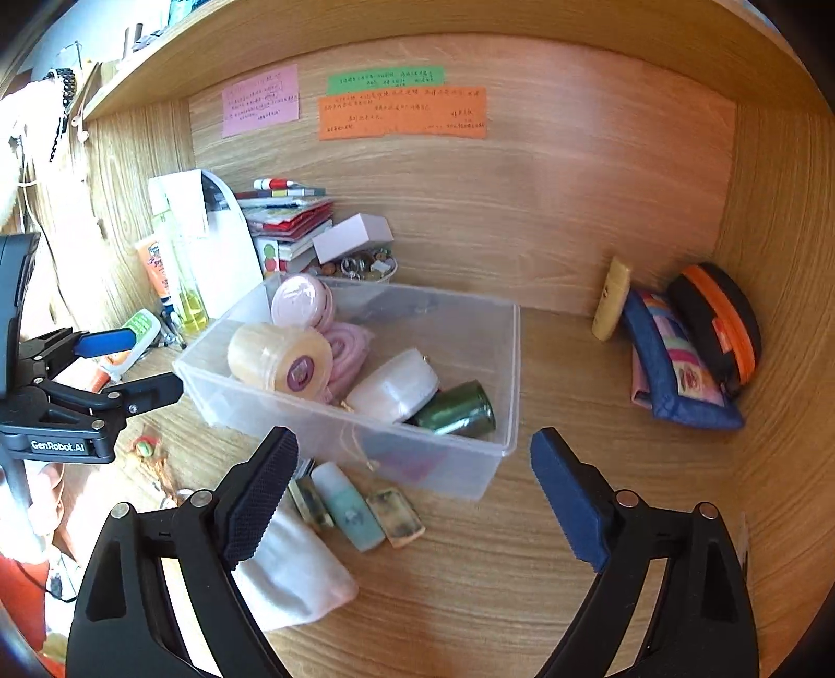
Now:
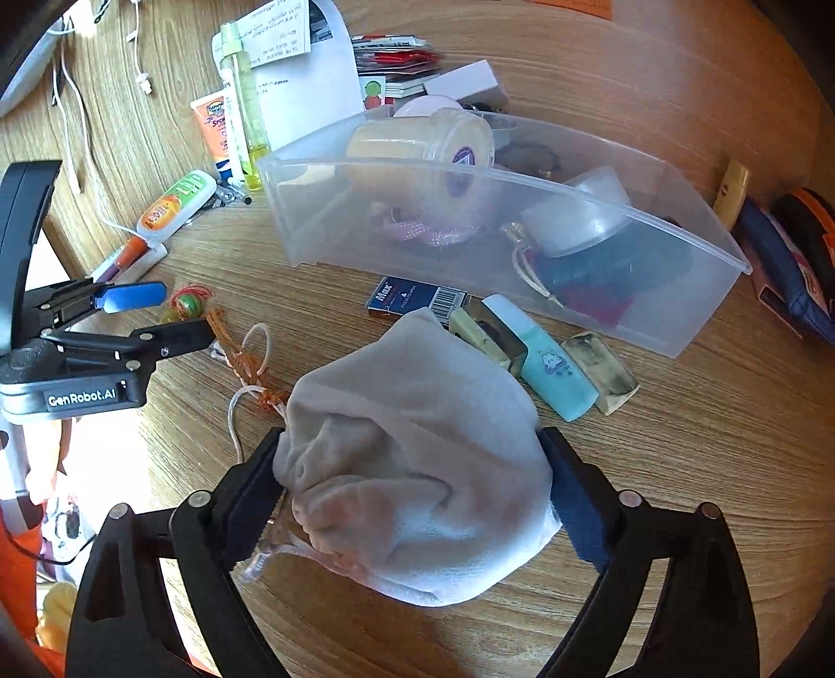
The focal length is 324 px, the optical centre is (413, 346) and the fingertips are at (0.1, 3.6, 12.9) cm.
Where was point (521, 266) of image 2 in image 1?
[346, 441]
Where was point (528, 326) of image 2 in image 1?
[341, 488]
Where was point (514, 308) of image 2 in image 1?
[337, 473]
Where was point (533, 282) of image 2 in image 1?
[354, 452]
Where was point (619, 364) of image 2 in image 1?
[408, 514]
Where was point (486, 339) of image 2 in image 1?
[303, 503]
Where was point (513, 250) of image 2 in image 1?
[341, 429]
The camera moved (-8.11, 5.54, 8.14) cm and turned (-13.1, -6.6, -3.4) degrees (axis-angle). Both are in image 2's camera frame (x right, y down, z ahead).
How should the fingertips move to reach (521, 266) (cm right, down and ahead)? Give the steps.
Match in image 1: (346, 441)
Lens distortion: too large to triangulate
Estimated depth ≈ 14.3 cm
Right of the camera ≈ 5.1 cm
Down from the camera ≈ -3.8 cm
From the fingertips = (right, down, depth) − fingertips = (5.1, -3.8, 14.3) − (0.1, 3.6, 12.9) = (5.0, -7.4, 1.4) cm
Would closing now pinch that exact spot? no
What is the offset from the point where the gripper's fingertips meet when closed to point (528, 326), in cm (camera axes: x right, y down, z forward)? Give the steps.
Match in image 1: (341, 488)
Lens distortion: too large to triangulate
Estimated depth ≈ 14.1 cm
Right of the camera ≈ 5.3 cm
Down from the camera ≈ -0.9 cm
From the fingertips = (right, down, depth) − fingertips = (5.3, -0.9, 14.1) − (0.1, 3.6, 12.9) = (5.2, -4.5, 1.2) cm
Would closing now pinch that exact spot? no
